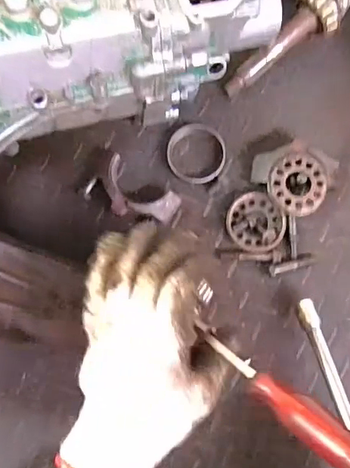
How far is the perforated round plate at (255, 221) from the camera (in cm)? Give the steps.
Endpoints: (255, 191), (255, 252)
Physical size ≈ 7.2 cm
Size in pixels = 252 − 191 = 61 px
Focal length ≈ 460 px
Depth = focal length × physical size ÷ size in pixels = 460 × 7.2 ÷ 61 = 54.3 cm
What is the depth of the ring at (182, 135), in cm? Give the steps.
Endpoints: (195, 122), (195, 184)
Physical size ≈ 7.2 cm
Size in pixels = 184 − 122 = 62 px
Depth = focal length × physical size ÷ size in pixels = 460 × 7.2 ÷ 62 = 53.4 cm
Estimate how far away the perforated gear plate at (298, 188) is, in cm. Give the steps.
Endpoints: (298, 151), (298, 217)
Physical size ≈ 7.6 cm
Size in pixels = 217 − 151 = 66 px
Depth = focal length × physical size ÷ size in pixels = 460 × 7.6 ÷ 66 = 53.0 cm
